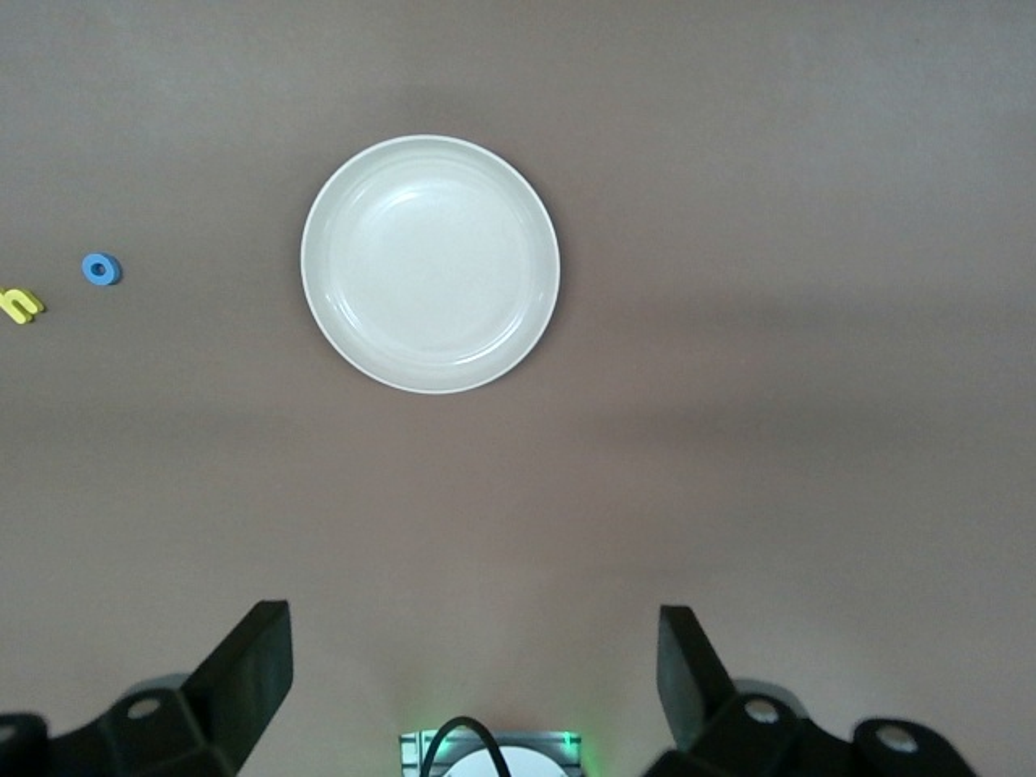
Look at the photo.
Operator: To pick up the beige plate, how wide is it across? (Unit: cm) No need to be exact. Return JSON.
Robot: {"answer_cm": 20}
Operator: Give me the depth of the beige plate. (Unit: cm) No need to be exact. Return JSON.
Robot: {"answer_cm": 50}
